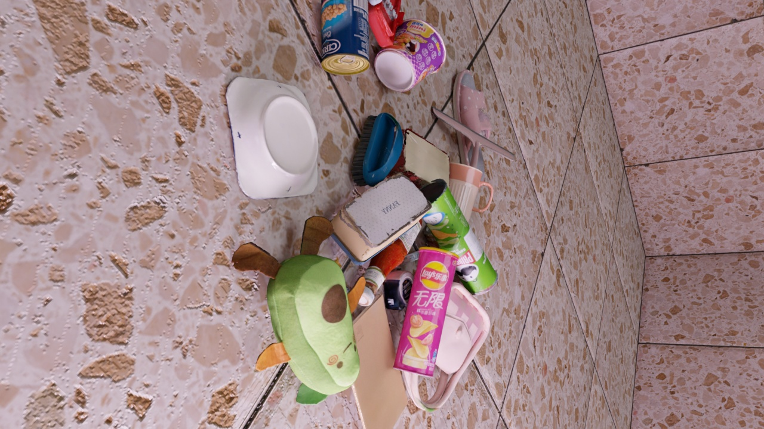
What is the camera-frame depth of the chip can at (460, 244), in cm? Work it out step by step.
Opposite edges: (434, 201), (485, 292)
Real size across the view ≈ 19.4 cm
Size in the image = √((485 - 434)² + (292 - 201)²) = 104 px
Focal length ≈ 550 px
Depth = focal length · real size / size in the image = 550 · 19.4 / 104 = 102.6 cm
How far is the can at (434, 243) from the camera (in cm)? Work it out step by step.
Opposite edges: (423, 229), (462, 280)
Real size across the view ≈ 12.9 cm
Size in the image = √((462 - 423)² + (280 - 229)²) = 64 px
Depth = focal length · real size / size in the image = 550 · 12.9 / 64 = 110.9 cm
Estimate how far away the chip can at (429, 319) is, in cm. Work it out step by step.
Opposite edges: (439, 248), (412, 372)
Real size across the view ≈ 21.6 cm
Size in the image = √((439 - 412)² + (372 - 248)²) = 127 px
Depth = focal length · real size / size in the image = 550 · 21.6 / 127 = 93.5 cm
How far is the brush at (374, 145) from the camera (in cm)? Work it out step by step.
Opposite edges: (386, 112), (363, 185)
Real size across the view ≈ 12.8 cm
Size in the image = √((386 - 363)² + (185 - 112)²) = 77 px
Depth = focal length · real size / size in the image = 550 · 12.8 / 77 = 91.4 cm
